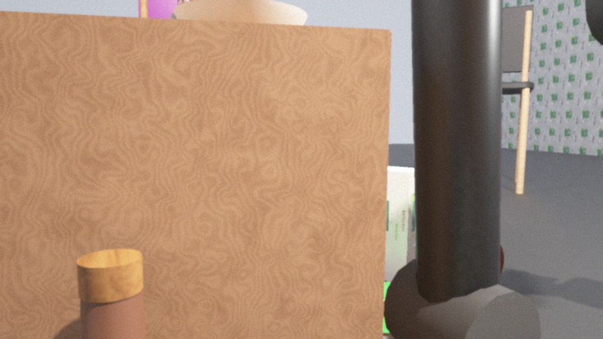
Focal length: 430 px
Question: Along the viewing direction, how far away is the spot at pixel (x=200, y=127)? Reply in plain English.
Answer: Estimated at 25.0 cm.

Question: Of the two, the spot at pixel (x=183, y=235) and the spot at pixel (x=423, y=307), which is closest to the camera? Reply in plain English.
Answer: Closer: the spot at pixel (x=183, y=235)

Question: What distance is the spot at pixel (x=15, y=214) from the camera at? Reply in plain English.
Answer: About 23.7 cm.

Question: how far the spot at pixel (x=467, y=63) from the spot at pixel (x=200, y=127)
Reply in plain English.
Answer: My estimate is 23.8 cm.

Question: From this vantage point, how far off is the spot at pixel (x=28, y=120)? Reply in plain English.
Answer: 23.2 cm, roughly.

